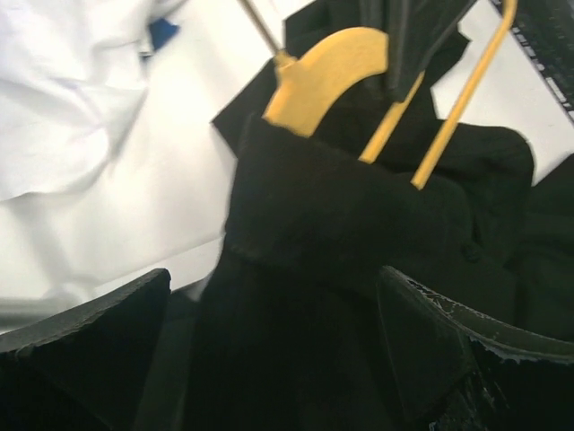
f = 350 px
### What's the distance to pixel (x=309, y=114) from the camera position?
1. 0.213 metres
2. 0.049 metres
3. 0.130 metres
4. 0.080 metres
3

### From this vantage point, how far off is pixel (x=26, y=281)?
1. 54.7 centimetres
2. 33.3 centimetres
2

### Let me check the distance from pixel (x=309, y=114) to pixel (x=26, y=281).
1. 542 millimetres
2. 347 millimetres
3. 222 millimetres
2

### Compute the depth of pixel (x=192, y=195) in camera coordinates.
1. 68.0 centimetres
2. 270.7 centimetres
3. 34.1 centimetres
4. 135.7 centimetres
3

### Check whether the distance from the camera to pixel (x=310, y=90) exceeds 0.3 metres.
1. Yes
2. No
2

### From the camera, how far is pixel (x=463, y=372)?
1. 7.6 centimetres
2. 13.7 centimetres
1

